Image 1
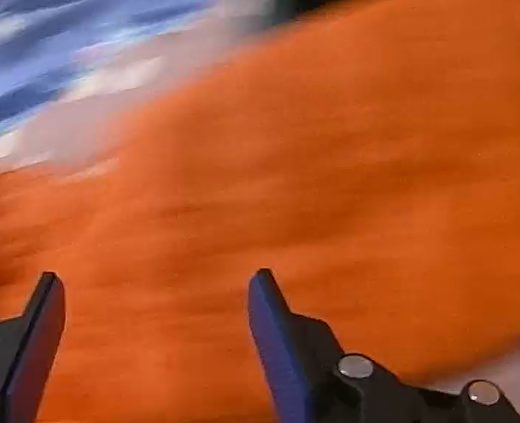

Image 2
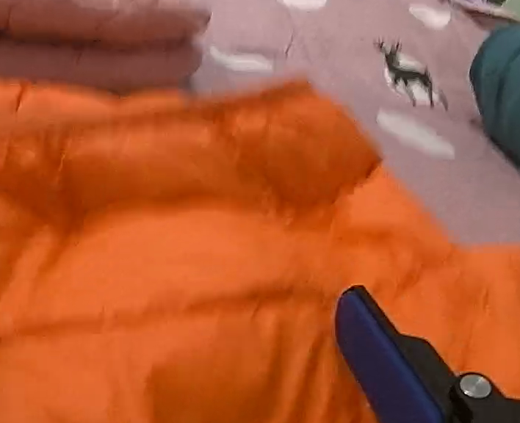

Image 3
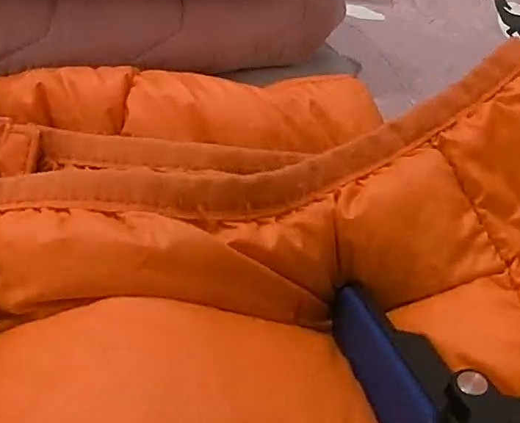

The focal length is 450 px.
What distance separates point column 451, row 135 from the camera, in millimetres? 116 millimetres
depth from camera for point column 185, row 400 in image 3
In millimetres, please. 75 millimetres
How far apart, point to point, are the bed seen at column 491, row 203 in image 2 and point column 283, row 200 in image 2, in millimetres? 162 millimetres
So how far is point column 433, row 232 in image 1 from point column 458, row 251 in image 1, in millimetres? 14 millimetres
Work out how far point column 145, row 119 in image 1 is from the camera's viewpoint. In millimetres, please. 248 millimetres
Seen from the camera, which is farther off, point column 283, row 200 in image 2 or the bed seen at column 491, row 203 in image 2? the bed seen at column 491, row 203 in image 2
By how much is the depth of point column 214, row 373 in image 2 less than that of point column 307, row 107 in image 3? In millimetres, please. 34 millimetres
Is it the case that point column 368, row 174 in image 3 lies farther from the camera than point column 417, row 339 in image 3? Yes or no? yes
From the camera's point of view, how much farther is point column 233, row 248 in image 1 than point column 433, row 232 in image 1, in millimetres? 28 millimetres
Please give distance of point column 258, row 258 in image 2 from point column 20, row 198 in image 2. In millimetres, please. 81 millimetres
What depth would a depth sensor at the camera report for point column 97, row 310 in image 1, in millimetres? 222 millimetres
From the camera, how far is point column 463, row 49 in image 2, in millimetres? 543 millimetres
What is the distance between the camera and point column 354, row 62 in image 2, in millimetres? 484 millimetres
